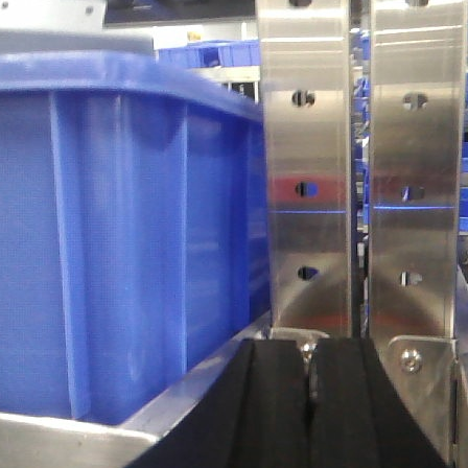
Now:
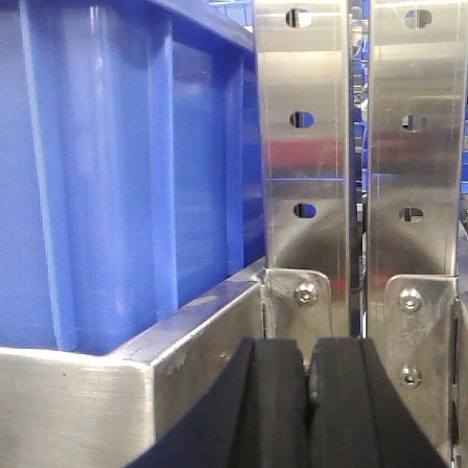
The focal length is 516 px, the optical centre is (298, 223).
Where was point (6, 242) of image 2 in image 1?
[27, 311]
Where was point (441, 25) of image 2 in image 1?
[436, 106]
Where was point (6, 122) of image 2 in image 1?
[32, 200]
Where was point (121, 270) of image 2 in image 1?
[135, 337]
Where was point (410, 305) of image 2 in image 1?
[411, 366]
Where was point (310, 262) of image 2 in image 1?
[313, 321]
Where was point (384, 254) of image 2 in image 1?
[385, 314]
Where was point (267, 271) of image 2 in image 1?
[272, 330]
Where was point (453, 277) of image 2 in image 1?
[453, 339]
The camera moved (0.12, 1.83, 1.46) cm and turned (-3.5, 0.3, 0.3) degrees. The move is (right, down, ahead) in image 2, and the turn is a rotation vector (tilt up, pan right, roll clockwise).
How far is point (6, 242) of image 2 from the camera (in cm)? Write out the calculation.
In image 1: (27, 311)
Lens distortion: small
Corrected for the turn = (27, 311) rotated by (3.5, -0.3, -0.3) degrees = (26, 280)
Parallax in y = 280 - 242 = 38 px
Pixels from centre = 280 - 223 = 57 px
Depth = (focal length * move down - pixels from centre * move ahead) / parallax = (516 * 1.83 - 57 * 1.46) / 38 = (944.28 - 83.22) / 38 = 861.06 / 38 = 22.7 cm
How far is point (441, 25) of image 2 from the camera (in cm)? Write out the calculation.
In image 1: (436, 106)
Lens distortion: small
Corrected for the turn = (436, 106) rotated by (3.5, -0.3, -0.3) degrees = (435, 72)
Parallax in y = 72 - 25 = 47 px
Pixels from centre = 72 - 223 = -151 px
Depth = (focal length * move down - pixels from centre * move ahead) / parallax = (516 * 1.83 - (-151) * 1.46) / 47 = (944.28 - (-220.46)) / 47 = 1164.74 / 47 = 24.8 cm
